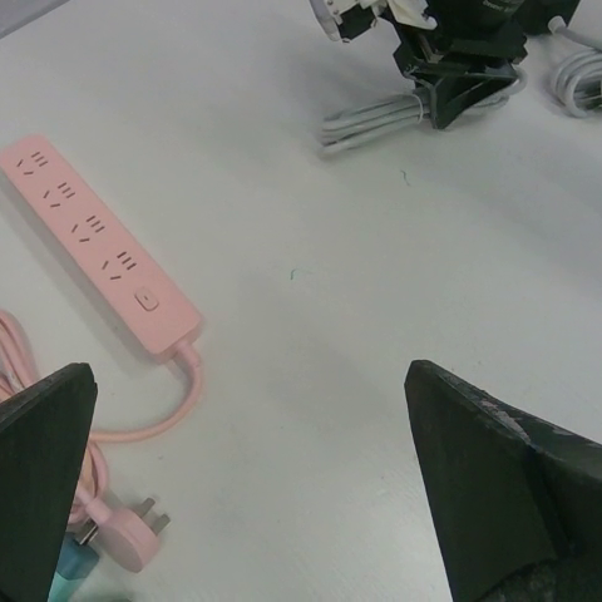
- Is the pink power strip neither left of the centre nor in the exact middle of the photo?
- no
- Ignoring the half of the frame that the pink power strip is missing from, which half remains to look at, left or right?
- left
